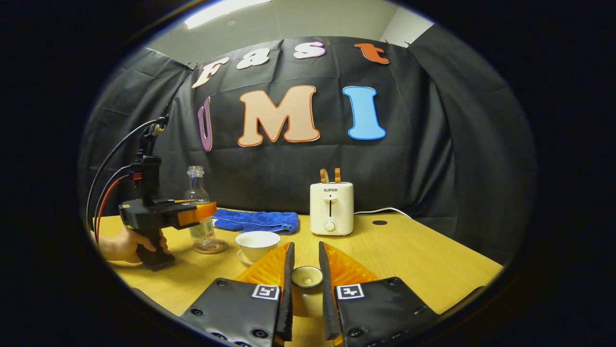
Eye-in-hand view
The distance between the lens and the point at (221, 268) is 8.4 in.
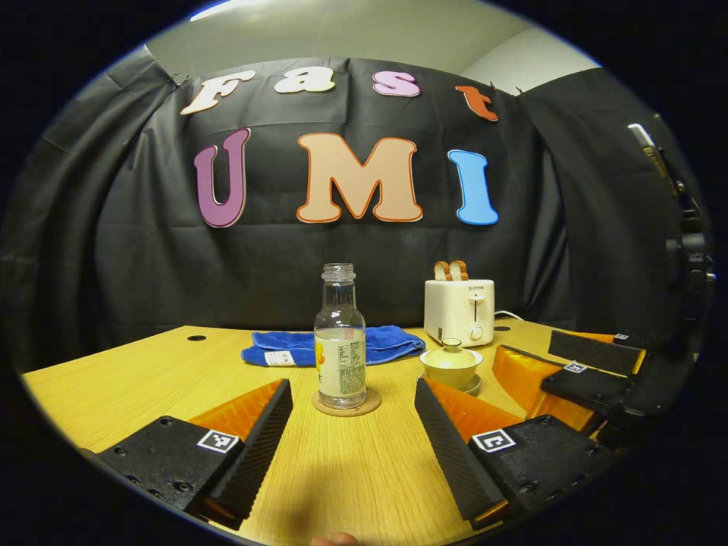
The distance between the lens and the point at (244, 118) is 25.0 in.
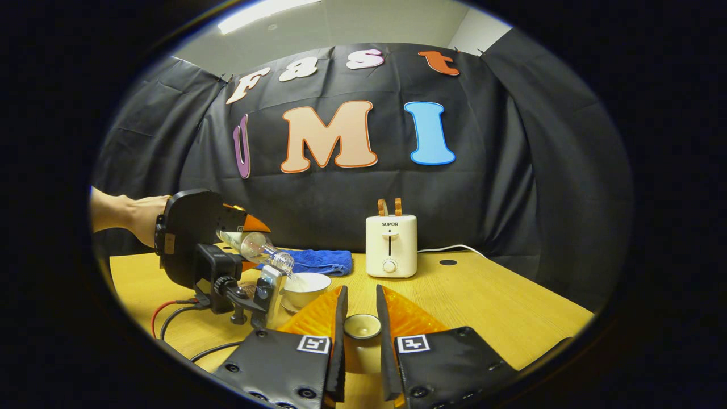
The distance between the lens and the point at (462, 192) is 22.4 in.
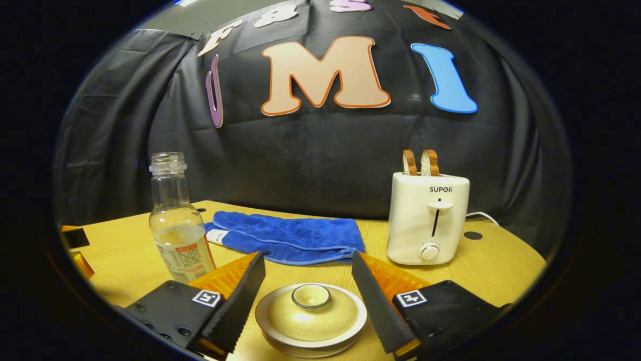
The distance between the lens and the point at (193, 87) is 23.0 in.
